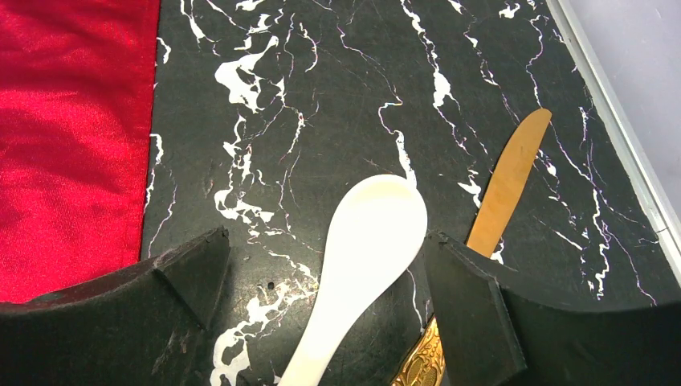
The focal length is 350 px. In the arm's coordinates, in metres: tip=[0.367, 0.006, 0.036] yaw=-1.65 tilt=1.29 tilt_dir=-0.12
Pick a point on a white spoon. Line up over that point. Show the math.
White spoon: pixel (365, 265)
Going straight down, the gripper lands at: (318, 253)
Offset right in the picture ≈ 0.022 m
Offset up in the picture ≈ -0.007 m
Picture right, in the arm's axes = (cos(yaw), sin(yaw)) = (cos(-1.65), sin(-1.65)) = (-0.079, -0.997)
Picture up, in the arm's axes = (-sin(yaw), cos(yaw)) = (0.997, -0.079)
Move = offset right · picture right + offset up · picture up = 0.022 · (-0.079, -0.997) + (-0.007) · (0.997, -0.079) = (-0.009, -0.021) m
New position = tip + move = (0.367, 0.006) + (-0.009, -0.021) = (0.358, -0.015) m
Length of the move = √((-0.009)² + (-0.021)²) = 0.023 m
Lined up already (within 0.02 m)? 0.023 ≥ 0.02, so no
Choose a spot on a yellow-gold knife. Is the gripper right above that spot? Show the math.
Yellow-gold knife: pixel (507, 183)
Going straight down, the gripper lands at: (318, 253)
Offset right in the picture ≈ 0.111 m
Offset up in the picture ≈ 0.044 m
Picture right, in the arm's axes = (cos(yaw), sin(yaw)) = (cos(-1.65), sin(-1.65)) = (-0.079, -0.997)
Picture up, in the arm's axes = (-sin(yaw), cos(yaw)) = (0.997, -0.079)
Move = offset right · picture right + offset up · picture up = 0.111 · (-0.079, -0.997) + 0.044 · (0.997, -0.079) = (0.035, -0.114) m
New position = tip + move = (0.367, 0.006) + (0.035, -0.114) = (0.402, -0.108) m
Length of the move = √(0.035² + (-0.114)²) = 0.119 m
Lined up (within 0.02 m)? 0.119 ≥ 0.02, so no
